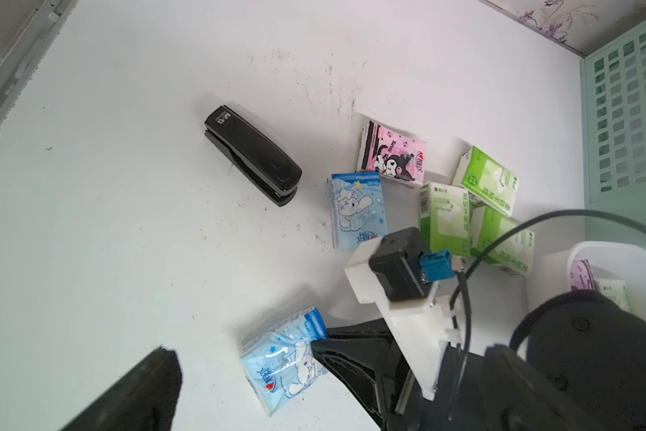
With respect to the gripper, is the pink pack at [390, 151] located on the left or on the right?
right
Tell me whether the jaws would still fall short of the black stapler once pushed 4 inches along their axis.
yes
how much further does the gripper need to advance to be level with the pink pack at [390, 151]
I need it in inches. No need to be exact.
approx. 10 inches
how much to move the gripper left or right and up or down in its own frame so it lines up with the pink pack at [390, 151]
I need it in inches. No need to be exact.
right 3 inches and down 2 inches
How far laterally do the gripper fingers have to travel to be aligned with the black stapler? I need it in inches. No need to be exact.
left 2 inches
